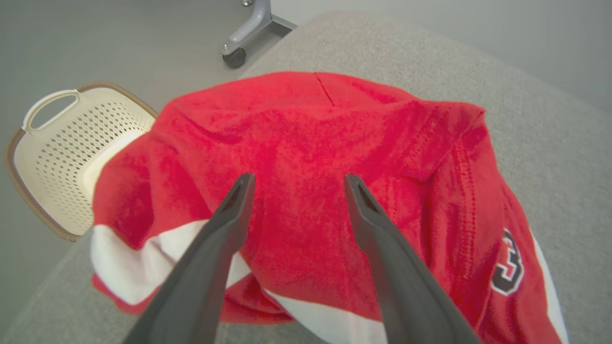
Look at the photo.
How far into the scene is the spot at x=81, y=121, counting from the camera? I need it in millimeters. Its depth is about 484 millimeters.
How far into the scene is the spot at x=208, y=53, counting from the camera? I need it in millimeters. Its depth is about 730 millimeters.
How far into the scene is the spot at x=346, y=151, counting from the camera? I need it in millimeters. Its depth is about 136 millimeters.
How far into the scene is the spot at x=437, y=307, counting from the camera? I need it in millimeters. Its depth is about 53 millimeters.
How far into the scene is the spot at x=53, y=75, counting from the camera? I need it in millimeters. Its depth is about 693 millimeters.
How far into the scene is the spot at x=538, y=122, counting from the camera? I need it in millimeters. Its depth is about 171 millimeters.
